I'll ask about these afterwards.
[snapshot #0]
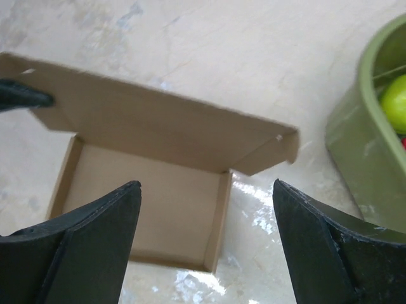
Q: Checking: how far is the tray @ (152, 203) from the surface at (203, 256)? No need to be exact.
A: As the crow flies, the tray @ (152, 203) to the surface at (203, 256) is 10 cm.
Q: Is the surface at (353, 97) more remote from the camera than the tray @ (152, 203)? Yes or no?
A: No.
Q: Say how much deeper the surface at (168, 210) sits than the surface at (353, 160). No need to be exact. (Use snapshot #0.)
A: The extra depth of the surface at (168, 210) over the surface at (353, 160) is 6 cm.
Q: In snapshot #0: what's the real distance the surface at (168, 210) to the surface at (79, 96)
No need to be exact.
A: The vector from the surface at (168, 210) to the surface at (79, 96) has a length of 19 cm.
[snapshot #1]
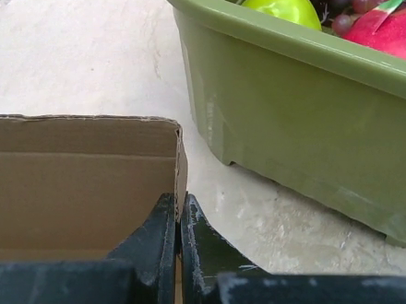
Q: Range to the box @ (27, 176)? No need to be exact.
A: The distance from the camera to the box @ (27, 176) is 17 cm.
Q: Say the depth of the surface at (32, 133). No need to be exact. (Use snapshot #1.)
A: The surface at (32, 133) sits 15 cm from the camera.
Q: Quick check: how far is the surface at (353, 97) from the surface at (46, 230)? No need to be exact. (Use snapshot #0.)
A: The distance of the surface at (353, 97) from the surface at (46, 230) is about 27 cm.
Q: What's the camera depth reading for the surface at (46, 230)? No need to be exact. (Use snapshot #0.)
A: The z-distance from the camera to the surface at (46, 230) is 7 cm.
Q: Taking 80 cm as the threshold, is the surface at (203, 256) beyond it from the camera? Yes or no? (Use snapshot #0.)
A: No.
